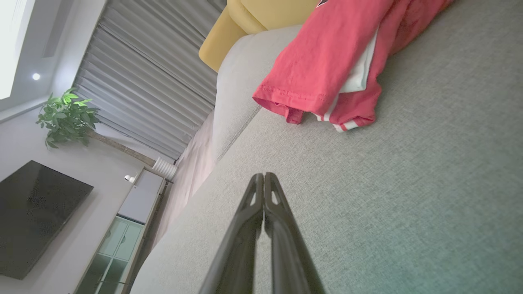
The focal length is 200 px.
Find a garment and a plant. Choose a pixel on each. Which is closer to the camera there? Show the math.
Garment: pixel (327, 69), depth: about 18.1 cm
Plant: pixel (67, 118), depth: about 267.5 cm
Comparison: 18.1 < 267.5
Closer to the camera: garment
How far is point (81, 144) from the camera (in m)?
2.891
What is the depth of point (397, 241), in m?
0.122
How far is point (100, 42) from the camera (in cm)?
293.5
